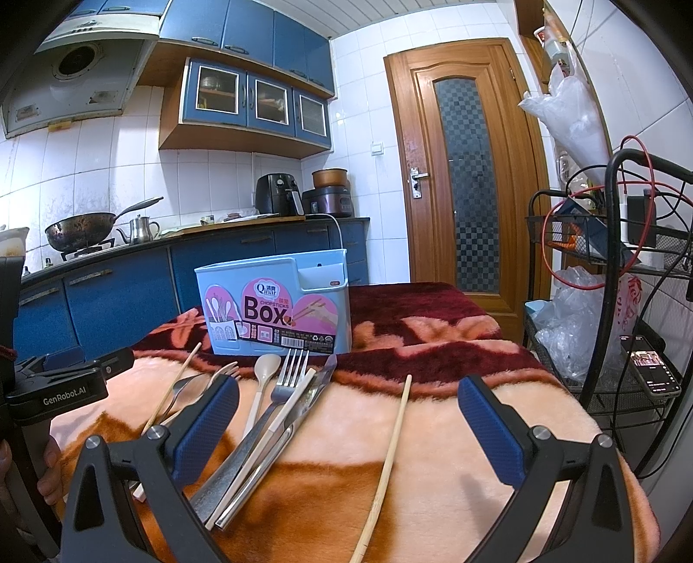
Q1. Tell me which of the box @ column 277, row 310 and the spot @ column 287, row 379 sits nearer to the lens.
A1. The spot @ column 287, row 379

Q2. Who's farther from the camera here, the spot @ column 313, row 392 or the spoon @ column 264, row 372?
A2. The spoon

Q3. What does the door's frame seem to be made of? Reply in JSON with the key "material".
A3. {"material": "wood"}

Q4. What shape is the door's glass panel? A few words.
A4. Tall rectangle with curved top

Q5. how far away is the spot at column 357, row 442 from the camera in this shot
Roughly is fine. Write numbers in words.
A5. Sixteen centimetres

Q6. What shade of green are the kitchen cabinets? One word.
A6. Blue

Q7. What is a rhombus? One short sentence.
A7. A rhombus is a four-sided shape whose sides are all equal in length.

